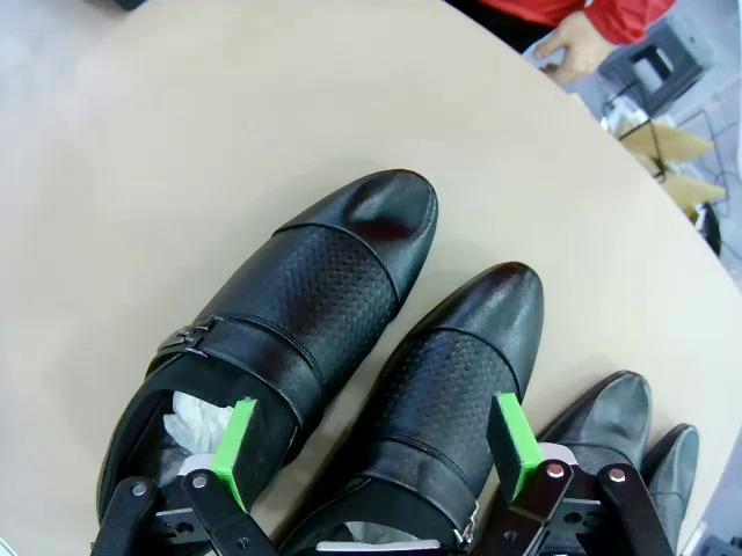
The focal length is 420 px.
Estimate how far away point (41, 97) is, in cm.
24.7
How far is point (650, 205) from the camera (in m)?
0.320
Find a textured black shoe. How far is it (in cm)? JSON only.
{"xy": [286, 330], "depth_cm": 18.7}
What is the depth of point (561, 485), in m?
0.086
